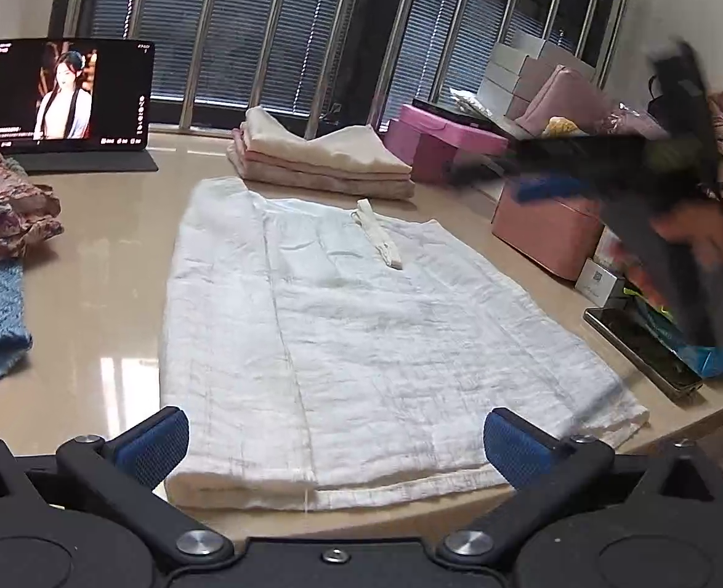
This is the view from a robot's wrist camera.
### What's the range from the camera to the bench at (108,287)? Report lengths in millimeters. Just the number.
310

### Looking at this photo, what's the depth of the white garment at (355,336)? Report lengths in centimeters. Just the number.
33.8

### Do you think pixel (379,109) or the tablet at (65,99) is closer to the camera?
tablet at (65,99)

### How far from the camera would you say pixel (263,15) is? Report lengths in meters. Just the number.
0.756

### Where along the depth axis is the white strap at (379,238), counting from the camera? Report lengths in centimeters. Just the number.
51.2

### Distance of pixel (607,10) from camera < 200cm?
Yes

